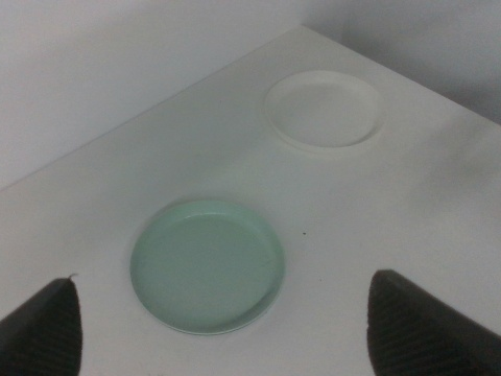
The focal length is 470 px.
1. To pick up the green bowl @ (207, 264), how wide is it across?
Around 18.6 centimetres, I'd say.
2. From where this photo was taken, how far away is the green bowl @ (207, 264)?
Maybe 58.1 centimetres.
